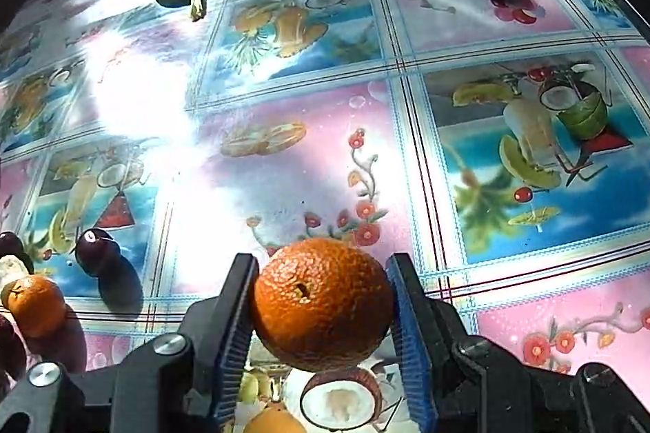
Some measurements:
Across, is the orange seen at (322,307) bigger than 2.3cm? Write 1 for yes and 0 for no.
1
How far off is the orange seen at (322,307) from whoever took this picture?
about 10cm
